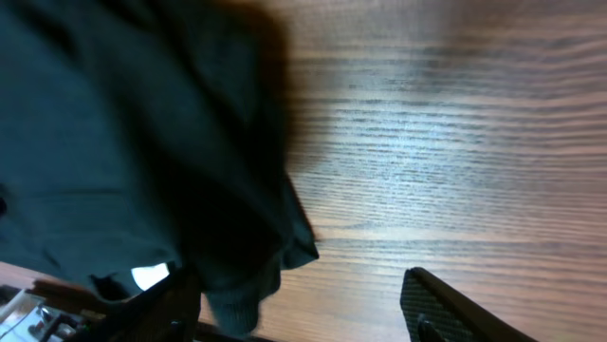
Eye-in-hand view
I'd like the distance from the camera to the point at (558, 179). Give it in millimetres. 118 mm
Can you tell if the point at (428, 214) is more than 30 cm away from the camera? no
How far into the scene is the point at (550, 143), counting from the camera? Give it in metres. 0.110 m
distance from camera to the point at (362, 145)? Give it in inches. 5.3 in
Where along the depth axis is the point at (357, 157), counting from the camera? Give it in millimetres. 139 mm
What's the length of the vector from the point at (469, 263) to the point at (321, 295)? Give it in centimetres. 10.9 cm
